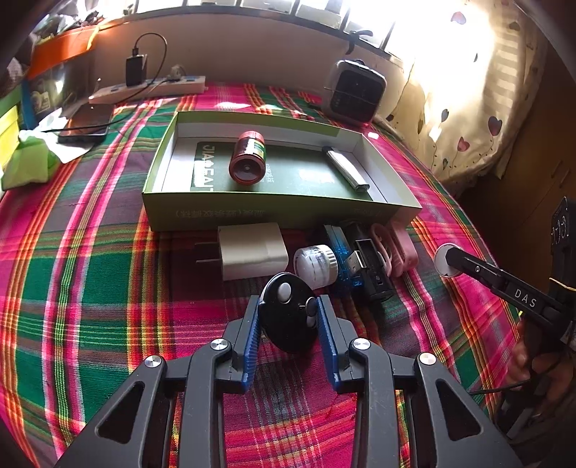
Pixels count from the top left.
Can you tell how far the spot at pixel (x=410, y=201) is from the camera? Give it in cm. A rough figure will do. 21
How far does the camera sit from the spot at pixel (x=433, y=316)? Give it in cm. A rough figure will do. 16
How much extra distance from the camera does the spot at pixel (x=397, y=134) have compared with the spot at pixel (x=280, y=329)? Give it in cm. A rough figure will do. 38
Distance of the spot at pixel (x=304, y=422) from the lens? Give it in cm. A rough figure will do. 9
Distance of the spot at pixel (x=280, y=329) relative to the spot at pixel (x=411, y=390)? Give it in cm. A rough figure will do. 7
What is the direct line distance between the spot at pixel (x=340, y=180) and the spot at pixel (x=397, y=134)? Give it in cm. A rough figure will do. 41
